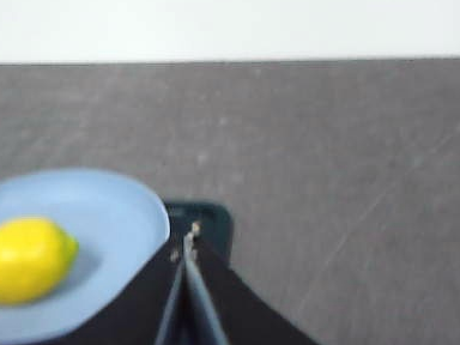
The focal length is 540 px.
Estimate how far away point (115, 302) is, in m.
0.10
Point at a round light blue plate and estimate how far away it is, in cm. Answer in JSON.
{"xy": [115, 215], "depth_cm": 45.8}
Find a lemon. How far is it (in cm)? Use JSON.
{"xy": [22, 259], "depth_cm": 36.1}
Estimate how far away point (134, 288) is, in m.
0.10
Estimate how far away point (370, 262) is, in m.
0.41
